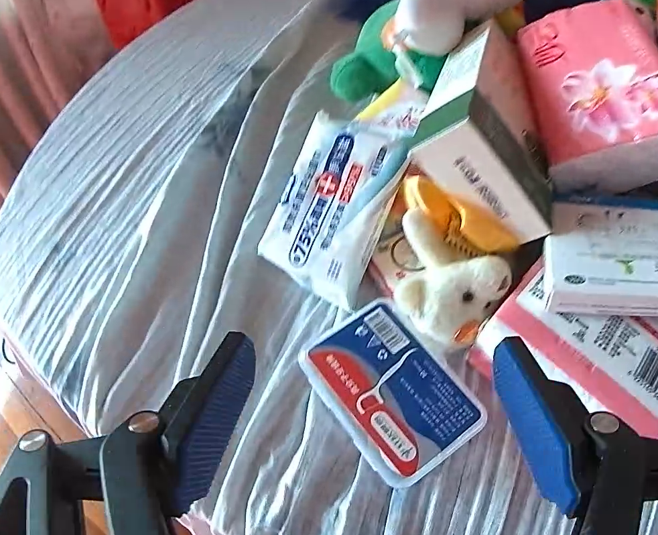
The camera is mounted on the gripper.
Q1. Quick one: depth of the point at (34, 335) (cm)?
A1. 24.7 centimeters from the camera.

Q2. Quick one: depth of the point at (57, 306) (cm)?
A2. 25.9 centimeters from the camera.

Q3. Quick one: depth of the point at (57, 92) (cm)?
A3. 105.1 centimeters from the camera.

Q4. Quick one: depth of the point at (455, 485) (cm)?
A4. 18.1 centimeters from the camera.

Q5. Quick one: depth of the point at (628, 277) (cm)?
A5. 15.0 centimeters from the camera.

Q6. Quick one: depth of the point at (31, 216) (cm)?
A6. 31.0 centimeters from the camera.

